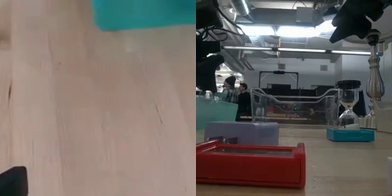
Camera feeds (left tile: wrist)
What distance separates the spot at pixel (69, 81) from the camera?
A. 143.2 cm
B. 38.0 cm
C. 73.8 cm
B
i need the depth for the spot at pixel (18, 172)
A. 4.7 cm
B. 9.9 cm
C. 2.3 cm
B
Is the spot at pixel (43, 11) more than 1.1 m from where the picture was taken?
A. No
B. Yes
A
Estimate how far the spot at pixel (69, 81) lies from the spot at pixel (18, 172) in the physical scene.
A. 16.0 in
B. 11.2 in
B
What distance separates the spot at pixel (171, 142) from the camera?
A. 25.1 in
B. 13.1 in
B
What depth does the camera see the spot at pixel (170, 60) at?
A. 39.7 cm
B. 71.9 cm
A
